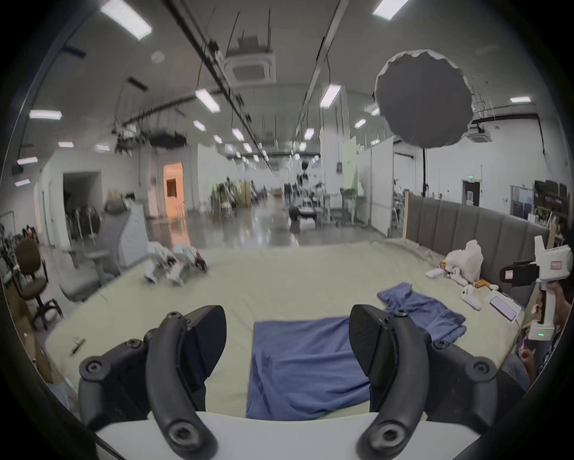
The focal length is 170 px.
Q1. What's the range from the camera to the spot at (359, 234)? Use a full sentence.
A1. The camera is separated from the spot at (359, 234) by 121.7 inches.

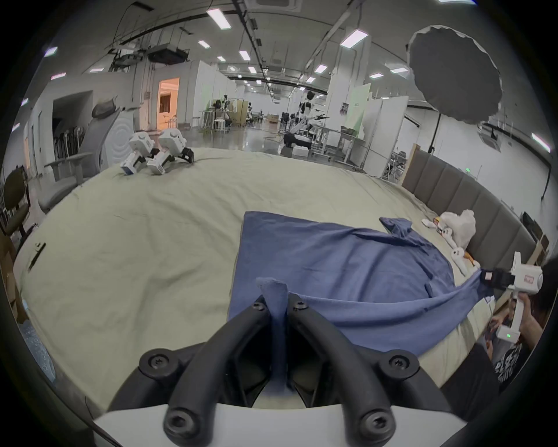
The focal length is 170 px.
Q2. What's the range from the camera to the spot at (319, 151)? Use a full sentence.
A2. The camera is separated from the spot at (319, 151) by 152.2 inches.

